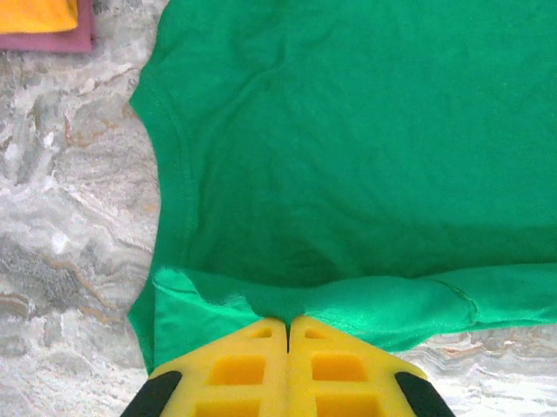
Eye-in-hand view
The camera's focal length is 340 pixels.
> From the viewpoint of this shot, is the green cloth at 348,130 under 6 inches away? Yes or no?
no
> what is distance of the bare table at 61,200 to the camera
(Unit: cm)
24.3 centimetres
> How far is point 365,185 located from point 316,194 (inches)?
1.7 inches
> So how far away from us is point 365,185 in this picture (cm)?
28.2 centimetres
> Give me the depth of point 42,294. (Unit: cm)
23.7 centimetres
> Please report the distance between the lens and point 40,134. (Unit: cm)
24.4 centimetres
